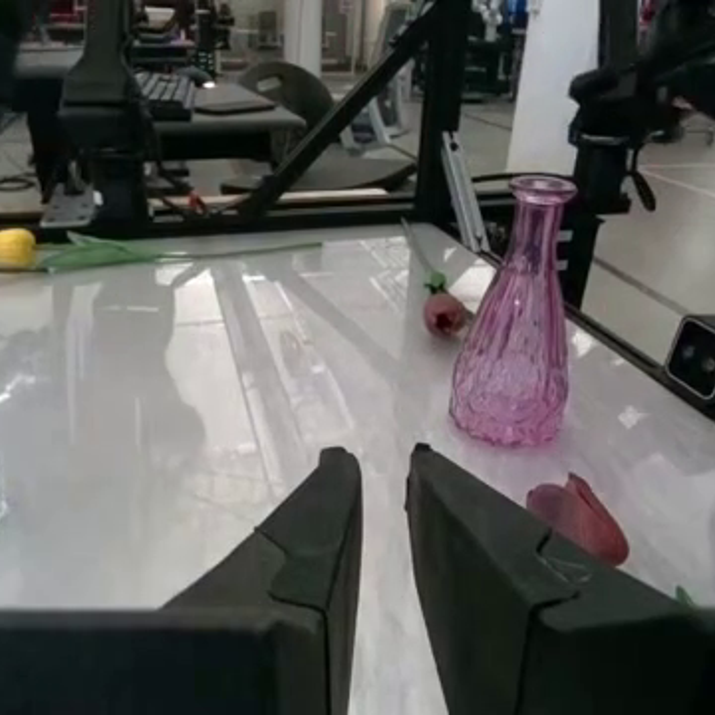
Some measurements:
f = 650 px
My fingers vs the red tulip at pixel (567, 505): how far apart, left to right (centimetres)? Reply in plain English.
The lateral offset of the red tulip at pixel (567, 505) from the gripper fingertips is 9.4 cm right.

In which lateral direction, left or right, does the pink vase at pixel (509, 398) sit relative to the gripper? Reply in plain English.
In this image, the pink vase at pixel (509, 398) sits on the gripper's right.

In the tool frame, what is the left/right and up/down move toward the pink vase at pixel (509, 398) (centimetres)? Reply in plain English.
The in-plane displacement from the gripper axis to the pink vase at pixel (509, 398) amounts to 9.3 cm right and 8.8 cm down.

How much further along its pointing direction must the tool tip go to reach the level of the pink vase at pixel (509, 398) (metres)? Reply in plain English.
Only counting the approach direction, the pink vase at pixel (509, 398) is forward of the fingertip plane by 0.243 m.

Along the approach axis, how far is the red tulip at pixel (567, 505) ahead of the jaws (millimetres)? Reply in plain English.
Measured along the approach axis, the fingertips are short of the red tulip at pixel (567, 505) by 147 mm.

